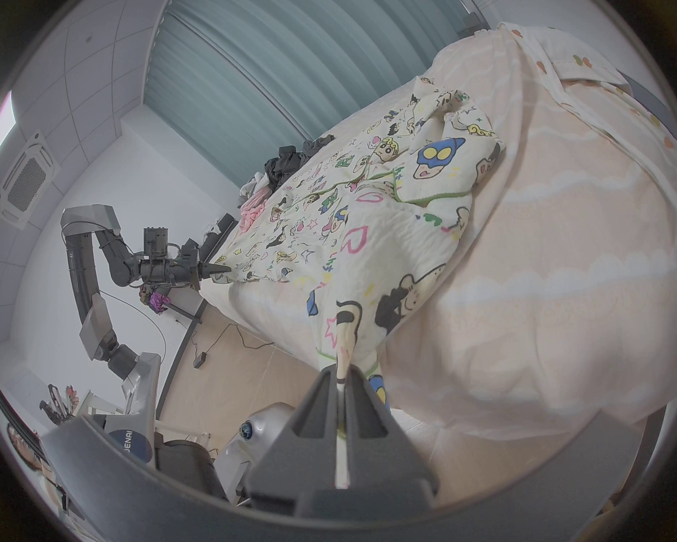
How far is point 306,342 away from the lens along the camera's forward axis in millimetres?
189

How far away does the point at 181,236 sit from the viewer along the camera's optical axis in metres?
2.112

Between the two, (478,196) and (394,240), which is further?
(478,196)

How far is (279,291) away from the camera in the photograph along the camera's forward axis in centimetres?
25.1

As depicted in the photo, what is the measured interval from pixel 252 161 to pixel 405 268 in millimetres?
2672

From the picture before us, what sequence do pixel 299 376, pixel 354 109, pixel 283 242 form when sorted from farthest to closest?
pixel 354 109 > pixel 299 376 > pixel 283 242

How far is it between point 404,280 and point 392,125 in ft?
1.347

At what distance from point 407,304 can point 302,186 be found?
50.4 cm

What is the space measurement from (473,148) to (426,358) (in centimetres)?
17.2

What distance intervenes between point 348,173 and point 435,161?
0.220m

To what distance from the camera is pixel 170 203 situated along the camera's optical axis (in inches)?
76.41

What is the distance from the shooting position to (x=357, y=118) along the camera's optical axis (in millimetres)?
821

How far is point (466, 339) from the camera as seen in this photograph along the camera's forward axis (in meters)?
0.089

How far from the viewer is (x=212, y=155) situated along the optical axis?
2.089 metres

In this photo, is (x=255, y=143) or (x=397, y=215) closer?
(x=397, y=215)

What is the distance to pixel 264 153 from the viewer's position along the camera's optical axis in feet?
6.313

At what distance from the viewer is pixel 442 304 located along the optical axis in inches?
4.06

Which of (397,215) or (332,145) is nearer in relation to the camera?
(397,215)

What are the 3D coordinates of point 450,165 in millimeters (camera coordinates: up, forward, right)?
(88, 129, 94)

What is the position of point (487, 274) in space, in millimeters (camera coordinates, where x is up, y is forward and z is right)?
(-2, 96, 91)

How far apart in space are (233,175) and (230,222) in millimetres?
712

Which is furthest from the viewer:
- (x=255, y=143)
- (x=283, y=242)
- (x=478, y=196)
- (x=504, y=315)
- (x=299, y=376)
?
(x=255, y=143)

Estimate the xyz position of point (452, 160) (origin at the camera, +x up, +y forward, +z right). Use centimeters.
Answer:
(9.4, 12.9, 9.7)
